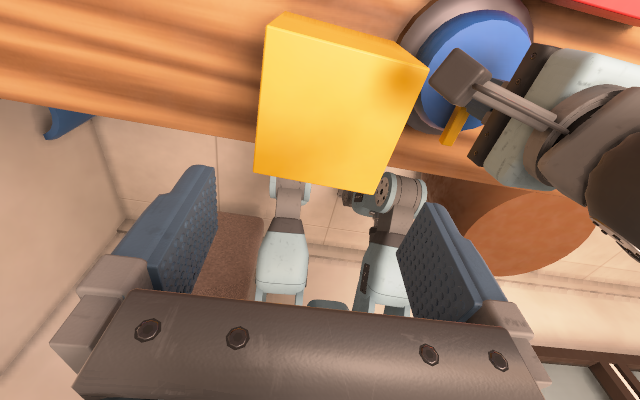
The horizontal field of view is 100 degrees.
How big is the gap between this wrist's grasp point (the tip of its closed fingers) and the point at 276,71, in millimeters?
140

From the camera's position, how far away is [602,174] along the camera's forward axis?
142mm

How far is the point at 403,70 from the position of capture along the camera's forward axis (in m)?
0.212

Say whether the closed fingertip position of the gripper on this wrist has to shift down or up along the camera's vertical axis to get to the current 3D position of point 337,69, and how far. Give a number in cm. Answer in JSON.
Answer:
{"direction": "up", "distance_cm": 11.0}

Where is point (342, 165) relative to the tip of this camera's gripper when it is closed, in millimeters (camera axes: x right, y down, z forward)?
(24, -42, 136)

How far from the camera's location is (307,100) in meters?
0.227

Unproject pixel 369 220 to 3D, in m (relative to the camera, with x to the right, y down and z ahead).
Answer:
(0.282, 0.117, 1.535)

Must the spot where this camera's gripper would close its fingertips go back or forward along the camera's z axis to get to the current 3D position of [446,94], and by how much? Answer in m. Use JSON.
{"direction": "forward", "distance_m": 0.030}

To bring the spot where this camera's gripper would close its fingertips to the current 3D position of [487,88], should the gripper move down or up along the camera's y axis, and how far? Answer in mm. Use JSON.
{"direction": "up", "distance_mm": 69}

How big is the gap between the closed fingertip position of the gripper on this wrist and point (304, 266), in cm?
60.0

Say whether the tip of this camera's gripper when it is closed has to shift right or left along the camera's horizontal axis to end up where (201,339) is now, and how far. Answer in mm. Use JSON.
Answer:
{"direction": "left", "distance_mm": 23}

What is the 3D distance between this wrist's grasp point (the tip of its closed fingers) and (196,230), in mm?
54

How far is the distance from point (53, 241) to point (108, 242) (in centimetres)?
35.0

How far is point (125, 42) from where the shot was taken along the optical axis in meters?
0.313

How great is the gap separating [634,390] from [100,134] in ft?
8.833

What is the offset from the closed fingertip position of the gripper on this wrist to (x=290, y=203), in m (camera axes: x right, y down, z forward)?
(-0.081, 0.002, 0.620)

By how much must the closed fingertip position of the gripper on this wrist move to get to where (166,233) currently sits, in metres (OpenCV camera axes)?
(-0.045, 0.003, -0.049)

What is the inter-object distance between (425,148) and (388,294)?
47.0 cm

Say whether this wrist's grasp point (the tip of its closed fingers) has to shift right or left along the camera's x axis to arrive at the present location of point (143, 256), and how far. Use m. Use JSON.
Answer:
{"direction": "left", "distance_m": 0.047}

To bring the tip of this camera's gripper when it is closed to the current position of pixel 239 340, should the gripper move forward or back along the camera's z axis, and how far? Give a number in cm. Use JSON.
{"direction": "back", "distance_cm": 7.5}
